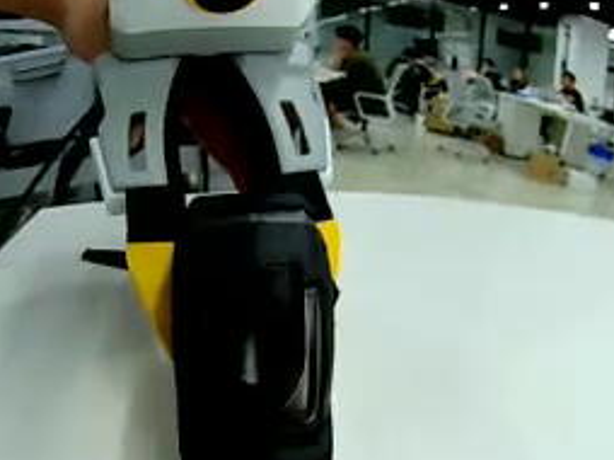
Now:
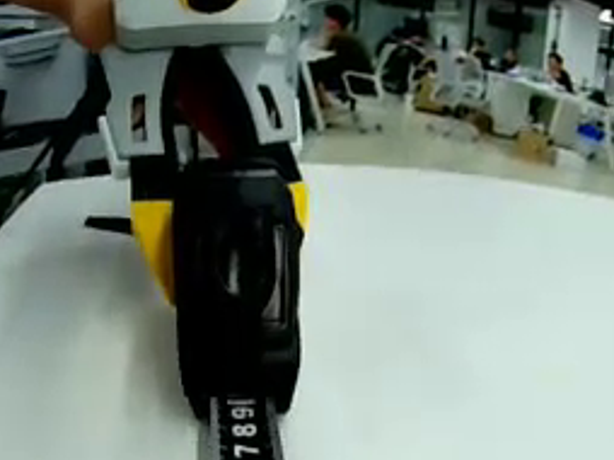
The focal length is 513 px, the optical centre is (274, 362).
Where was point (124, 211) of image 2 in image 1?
[122, 249]
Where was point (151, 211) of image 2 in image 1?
[149, 255]
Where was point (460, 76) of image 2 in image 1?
[471, 96]
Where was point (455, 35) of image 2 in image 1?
[465, 55]
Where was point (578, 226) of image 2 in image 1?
[607, 256]
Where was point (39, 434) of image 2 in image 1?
out of view
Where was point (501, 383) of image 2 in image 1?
[543, 446]
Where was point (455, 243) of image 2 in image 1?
[483, 278]
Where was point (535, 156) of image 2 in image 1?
[547, 177]
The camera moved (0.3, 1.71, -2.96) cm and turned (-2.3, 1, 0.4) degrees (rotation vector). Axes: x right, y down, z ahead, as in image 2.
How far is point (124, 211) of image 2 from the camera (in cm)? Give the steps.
Same point in image 1: (122, 249)
Lens distortion: too large to triangulate
Depth ~ 41.2 cm
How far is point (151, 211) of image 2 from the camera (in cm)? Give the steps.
Same point in image 1: (149, 255)
Lens distortion: too large to triangulate
Depth ~ 24.0 cm
